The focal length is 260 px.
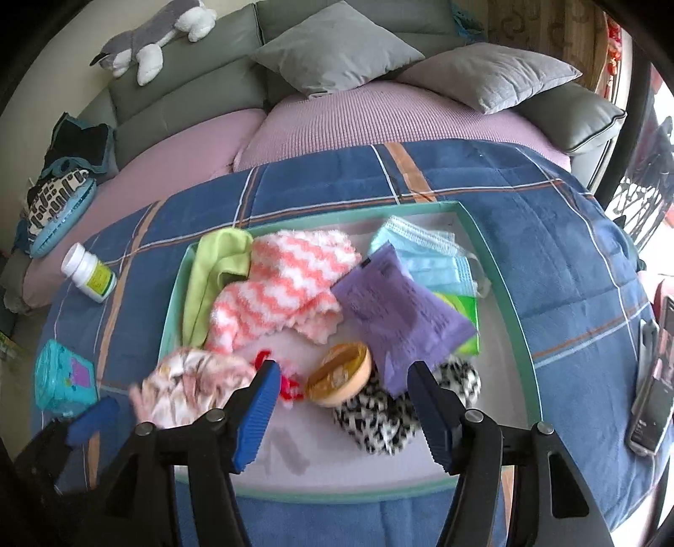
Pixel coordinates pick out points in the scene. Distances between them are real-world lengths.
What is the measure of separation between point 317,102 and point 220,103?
46.2cm

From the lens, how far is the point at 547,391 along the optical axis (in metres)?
0.147

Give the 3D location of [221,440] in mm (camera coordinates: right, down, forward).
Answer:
(-37, 45, 65)

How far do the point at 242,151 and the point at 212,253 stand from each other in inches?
16.05

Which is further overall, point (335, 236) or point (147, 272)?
point (147, 272)

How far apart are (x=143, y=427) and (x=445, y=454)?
99mm

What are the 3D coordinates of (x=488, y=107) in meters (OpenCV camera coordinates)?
(0.292, -0.377, 0.351)

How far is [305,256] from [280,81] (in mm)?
880

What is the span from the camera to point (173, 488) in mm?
50

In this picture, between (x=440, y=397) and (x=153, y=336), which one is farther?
(x=153, y=336)

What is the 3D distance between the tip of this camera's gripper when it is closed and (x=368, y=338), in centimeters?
4.1

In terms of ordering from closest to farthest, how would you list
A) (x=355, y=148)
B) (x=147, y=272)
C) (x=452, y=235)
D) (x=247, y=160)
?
(x=452, y=235) → (x=147, y=272) → (x=355, y=148) → (x=247, y=160)

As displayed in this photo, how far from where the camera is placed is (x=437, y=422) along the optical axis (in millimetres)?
73

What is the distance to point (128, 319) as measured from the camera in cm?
25.0

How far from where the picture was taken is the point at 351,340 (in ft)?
0.653

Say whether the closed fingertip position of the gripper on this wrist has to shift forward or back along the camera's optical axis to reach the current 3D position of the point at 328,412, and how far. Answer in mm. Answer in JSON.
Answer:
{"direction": "forward", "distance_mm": 45}

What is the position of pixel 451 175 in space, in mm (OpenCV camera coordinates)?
(143, -157, 288)

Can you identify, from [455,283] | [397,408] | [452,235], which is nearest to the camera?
[397,408]

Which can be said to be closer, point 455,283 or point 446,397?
point 446,397

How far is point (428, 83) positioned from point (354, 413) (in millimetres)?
734

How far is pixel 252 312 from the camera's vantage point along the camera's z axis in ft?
0.614

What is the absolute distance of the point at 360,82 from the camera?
542mm

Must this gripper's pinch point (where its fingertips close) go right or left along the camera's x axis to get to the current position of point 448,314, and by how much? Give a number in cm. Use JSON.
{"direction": "right", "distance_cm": 6.2}

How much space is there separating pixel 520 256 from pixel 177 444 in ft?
0.940

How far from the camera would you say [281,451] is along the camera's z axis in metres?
0.163

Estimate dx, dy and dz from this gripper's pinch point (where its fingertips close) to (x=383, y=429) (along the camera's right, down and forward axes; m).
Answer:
(0.024, 0.043, 0.010)

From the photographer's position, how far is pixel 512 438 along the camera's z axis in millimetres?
62
